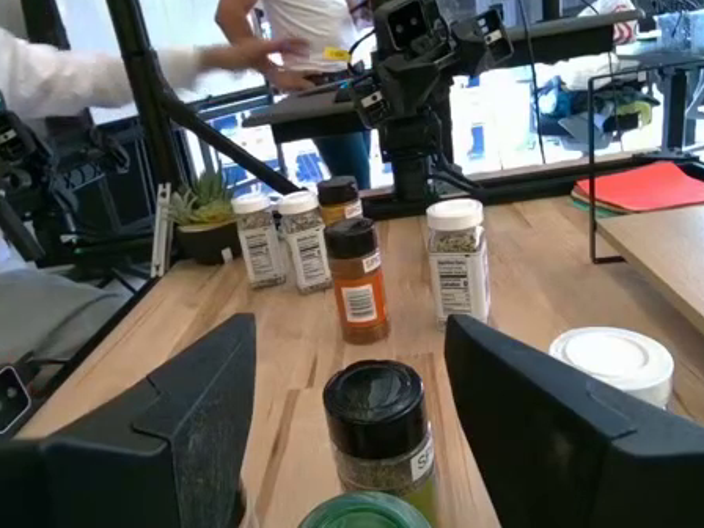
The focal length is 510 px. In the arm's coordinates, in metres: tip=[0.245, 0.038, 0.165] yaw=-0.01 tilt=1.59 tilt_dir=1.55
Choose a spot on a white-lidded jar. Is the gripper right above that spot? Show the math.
White-lidded jar: at (623, 357)
Going straight down, the gripper lands: below the image
Error right in the image: about 0.105 m
Error up in the image: about 0.079 m
Image right, in the arm's axes = (cos(yaw), sin(yaw)) = (cos(-0.01), sin(-0.01)) = (1.000, -0.010)
Image up, in the arm's axes = (-sin(yaw), cos(yaw)) = (0.010, 1.000)
Move = error right * image right + error up * image up = 0.105 * (1.000, -0.010) + 0.079 * (0.010, 1.000) = (0.106, 0.078) m
New position = tip + move = (0.245, 0.038) + (0.106, 0.078) = (0.351, 0.116) m
Distance to move = sqrt(0.106^2 + 0.078^2) = 0.132 m
Lined up (within 0.02 m)? 0.132 >= 0.02, so no
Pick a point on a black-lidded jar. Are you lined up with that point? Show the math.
Black-lidded jar: at (376, 396)
Going straight down, the gripper lands: below the image
Error right in the image: about 0.005 m
Error up in the image: about 0.079 m
Image right, in the arm's axes = (cos(yaw), sin(yaw)) = (cos(-0.01), sin(-0.01)) = (1.000, -0.010)
Image up, in the arm's axes = (-sin(yaw), cos(yaw)) = (0.010, 1.000)
Move = error right * image right + error up * image up = 0.005 * (1.000, -0.010) + 0.079 * (0.010, 1.000) = (0.006, 0.079) m
New position = tip + move = (0.245, 0.038) + (0.006, 0.079) = (0.251, 0.117) m
Distance to move = sqrt(0.006^2 + 0.079^2) = 0.079 m
Lined up (within 0.02 m)? 0.079 >= 0.02, so no
